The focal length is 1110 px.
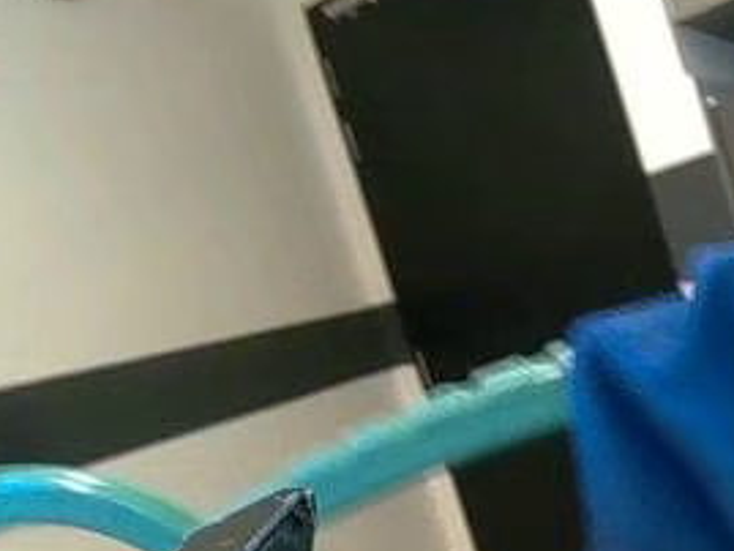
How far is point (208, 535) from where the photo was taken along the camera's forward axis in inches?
3.99

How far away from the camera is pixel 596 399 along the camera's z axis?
0.401 ft

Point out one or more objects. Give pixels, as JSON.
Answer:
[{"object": "hanger", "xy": [34, 516]}]

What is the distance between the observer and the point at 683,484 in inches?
4.69

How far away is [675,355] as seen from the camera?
11.8 centimetres

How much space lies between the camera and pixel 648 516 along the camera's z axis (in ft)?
0.398

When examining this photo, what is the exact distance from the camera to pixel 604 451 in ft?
0.403

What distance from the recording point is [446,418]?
13.7 cm
